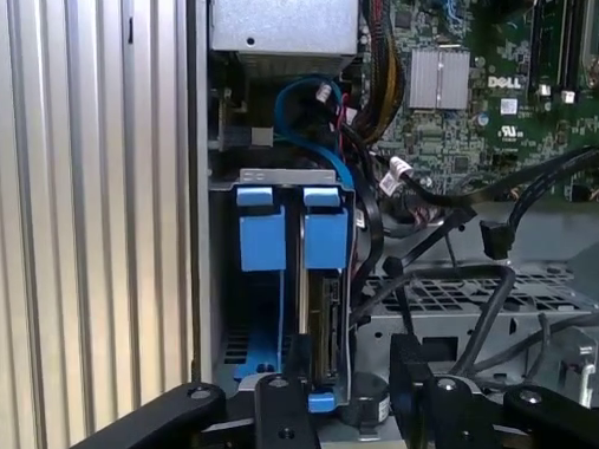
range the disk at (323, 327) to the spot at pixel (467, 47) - 9 inches
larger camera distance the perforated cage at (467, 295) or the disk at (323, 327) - The perforated cage
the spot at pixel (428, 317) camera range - 12 inches
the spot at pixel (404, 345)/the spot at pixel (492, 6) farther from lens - The spot at pixel (492, 6)
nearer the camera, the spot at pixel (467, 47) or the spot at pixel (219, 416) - The spot at pixel (219, 416)
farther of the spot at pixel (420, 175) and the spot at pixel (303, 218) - The spot at pixel (420, 175)
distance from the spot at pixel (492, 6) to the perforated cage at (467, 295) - 8 inches
